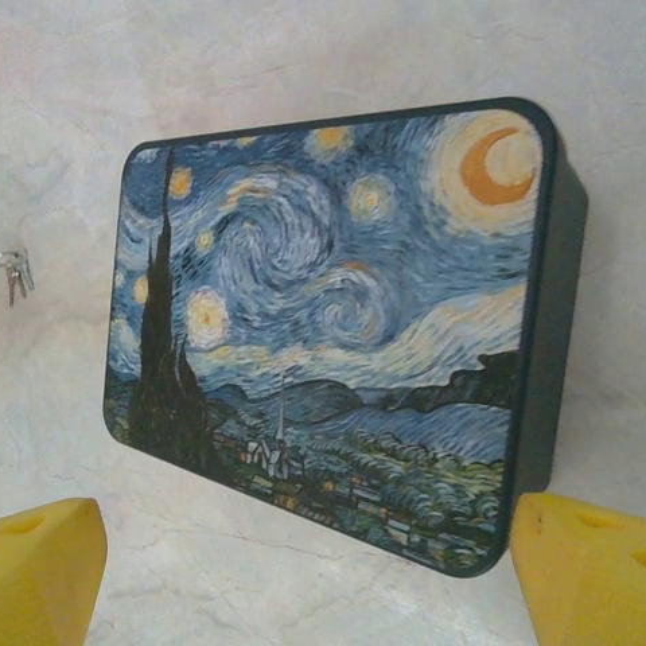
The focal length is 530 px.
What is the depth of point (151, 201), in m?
0.216
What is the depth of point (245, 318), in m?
0.186
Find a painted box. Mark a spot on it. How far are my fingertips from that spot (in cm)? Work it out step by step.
Where the fingertips would meet: pixel (306, 524), depth ≈ 9.3 cm
Painted box: pixel (331, 323), depth ≈ 16.5 cm
Forward = object depth − fingertip depth = 16.5 − 9.3 = 7.2 cm
Right of the fingertips ≈ 0.9 cm
Down from the fingertips ≈ -3.5 cm
Distance = √(forward² + right² + down²) = √(7.2² + 0.9² + (-3.5)²) = 8.1 cm
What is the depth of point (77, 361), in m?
0.383
